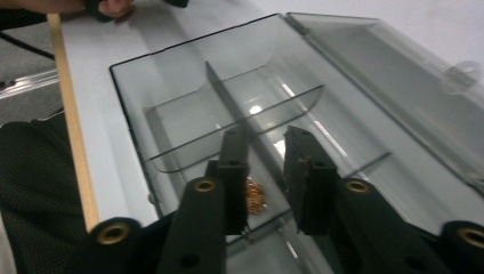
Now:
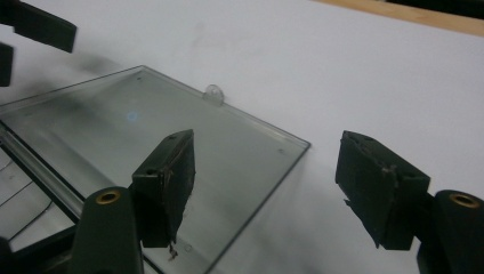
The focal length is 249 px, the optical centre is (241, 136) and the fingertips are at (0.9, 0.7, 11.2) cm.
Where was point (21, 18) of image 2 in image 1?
out of view
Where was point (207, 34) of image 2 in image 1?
[443, 8]
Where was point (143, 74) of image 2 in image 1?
[378, 28]
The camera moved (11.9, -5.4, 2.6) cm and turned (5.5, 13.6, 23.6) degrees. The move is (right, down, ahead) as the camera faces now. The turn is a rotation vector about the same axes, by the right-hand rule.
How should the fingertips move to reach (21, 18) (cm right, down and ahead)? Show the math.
In image 1: out of view, so can't triangulate
Depth by eye ~ 19.1 cm
Right of the camera = (x - centre x) * depth / focal length = (21 - 241) * 19.1 / 249 = -16.9 cm
Down from the camera = (y - centre y) * depth / focal length = (18 - 136) * 19.1 / 249 = -9.1 cm
From the fingertips = (right, down, depth) - fingertips = (-16.9, -9.1, 19.1) - (0.9, 0.7, 11.2) = (-17.8, -9.8, 7.9) cm
If I closed now, would that point be between the fingertips? no
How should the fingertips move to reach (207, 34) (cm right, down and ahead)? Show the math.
In image 1: (443, 8)
Lens distortion: small
Corrected for the turn = (443, 8) rotated by (-5.5, -13.6, -23.6) degrees = (304, 2)
Disparity in x = 304 - 207 = 97 px
Pixels from centre = 304 - 241 = 63 px
Depth = (focal length * move right - pixels from centre * move ahead) / disparity = (249 * 11.9 - 63 * 2.6) / 97 = (2963.1 - 163.8) / 97 = 2799.3 / 97 = 28.9 cm
Right of the camera = (x - centre x) * depth / focal length = (207 - 241) * 28.9 / 249 = -3.9 cm
Down from the camera = (y - centre y) * depth / focal length = (34 - 136) * 28.9 / 249 = -11.8 cm
From the fingertips = (right, down, depth) - fingertips = (-3.9, -11.8, 28.9) - (0.9, 0.7, 11.2) = (-4.8, -12.5, 17.7) cm
If I closed now, would that point be between the fingertips? no
